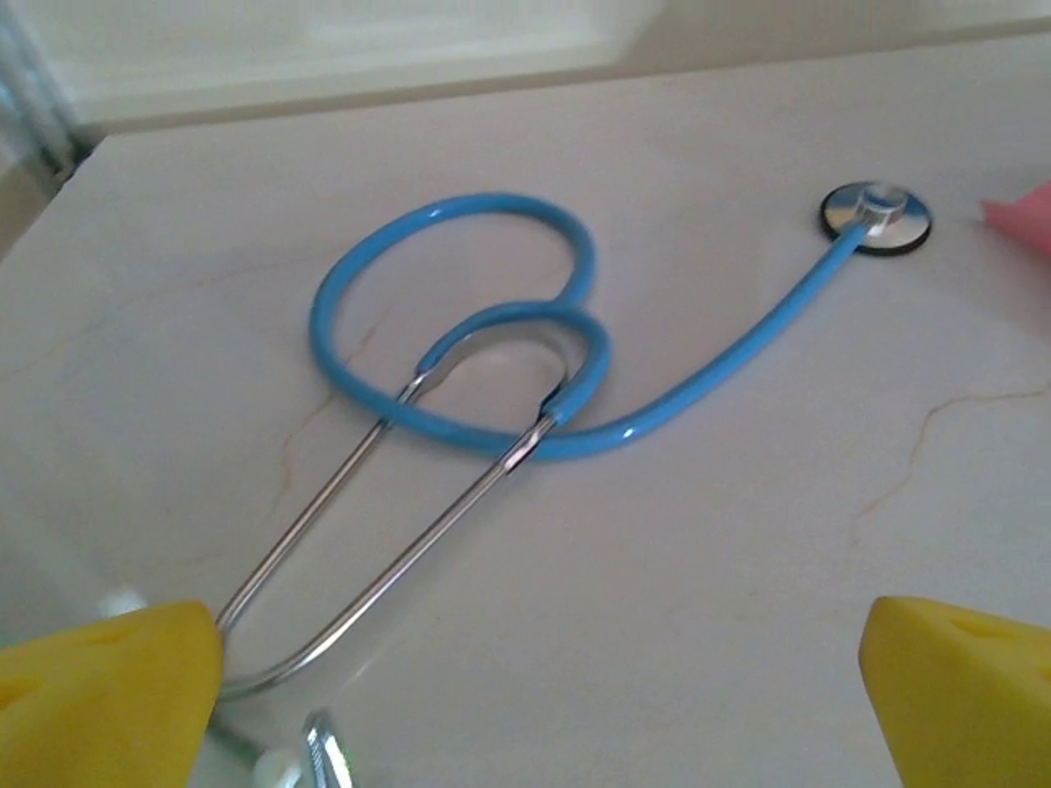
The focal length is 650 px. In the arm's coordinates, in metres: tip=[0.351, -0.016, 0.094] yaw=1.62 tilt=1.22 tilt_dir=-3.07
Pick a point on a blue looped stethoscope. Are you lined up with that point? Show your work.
Blue looped stethoscope: at (866, 217)
Where the gripper would land, going straight down: (560, 781)
Offset right in the picture: about 0.140 m
Offset up in the picture: about 0.206 m
Picture right, in the arm's axes = (cos(yaw), sin(yaw)) = (cos(1.62), sin(1.62)) = (-0.049, 0.999)
Picture up, in the arm's axes = (-sin(yaw), cos(yaw)) = (-0.999, -0.049)
Move = offset right * picture right + offset up * picture up = 0.140 * (-0.049, 0.999) + 0.206 * (-0.999, -0.049) = (-0.213, 0.130) m
Target = tip + move = (0.351, -0.016) + (-0.213, 0.130) = (0.138, 0.114) m
Distance to move = sqrt((-0.213)^2 + 0.130^2) = 0.250 m
Lined up (within 0.02 m)? 0.250 >= 0.02, so no
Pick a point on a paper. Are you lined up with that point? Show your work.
Paper: at (1023, 220)
Where the gripper would land, going straight down: (560, 781)
Offset right in the picture: about 0.200 m
Offset up in the picture: about 0.194 m
Picture right, in the arm's axes = (cos(yaw), sin(yaw)) = (cos(1.62), sin(1.62)) = (-0.049, 0.999)
Picture up, in the arm's axes = (-sin(yaw), cos(yaw)) = (-0.999, -0.049)
Move = offset right * picture right + offset up * picture up = 0.200 * (-0.049, 0.999) + 0.194 * (-0.999, -0.049) = (-0.204, 0.190) m
Target = tip + move = (0.351, -0.016) + (-0.204, 0.190) = (0.147, 0.174) m
Distance to move = sqrt((-0.204)^2 + 0.190^2) = 0.279 m
Lined up (within 0.02 m)? 0.279 >= 0.02, so no
